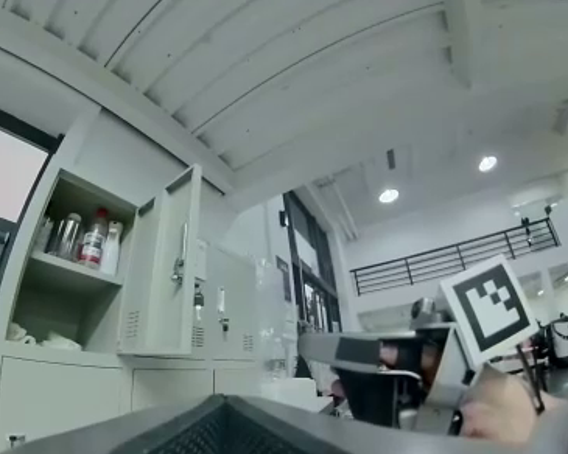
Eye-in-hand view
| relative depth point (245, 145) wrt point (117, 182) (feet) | 2.5 |
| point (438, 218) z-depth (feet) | 21.1 |
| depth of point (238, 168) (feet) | 6.6 |
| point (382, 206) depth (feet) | 21.6 |
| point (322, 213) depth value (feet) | 19.4 |
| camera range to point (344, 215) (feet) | 21.5 |
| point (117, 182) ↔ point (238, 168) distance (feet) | 3.6 |
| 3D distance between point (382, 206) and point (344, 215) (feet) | 3.5 |
